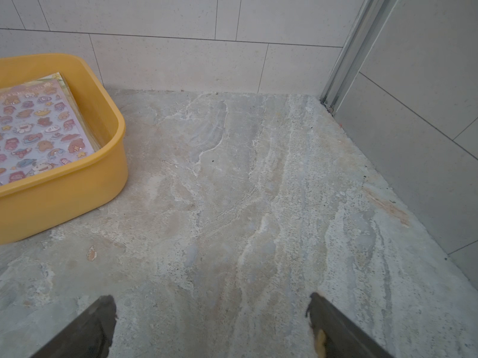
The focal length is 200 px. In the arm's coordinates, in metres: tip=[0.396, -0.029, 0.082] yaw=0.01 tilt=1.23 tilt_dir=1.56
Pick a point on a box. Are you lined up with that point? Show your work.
Box: at (33, 214)
Going straight down, the gripper lands at: (205, 335)
Error right in the picture: about -0.146 m
Error up in the picture: about 0.070 m
Picture right, in the arm's axes = (cos(yaw), sin(yaw)) = (cos(0.01), sin(0.01)) = (1.000, 0.010)
Picture up, in the arm's axes = (-sin(yaw), cos(yaw)) = (-0.010, 1.000)
Move = error right * picture right + error up * picture up = -0.146 * (1.000, 0.010) + 0.070 * (-0.010, 1.000) = (-0.147, 0.069) m
New position = tip + move = (0.396, -0.029) + (-0.147, 0.069) = (0.249, 0.040) m
Distance to move = sqrt((-0.147)^2 + 0.069^2) = 0.162 m
Lined up (within 0.02 m)? 0.162 >= 0.02, so no
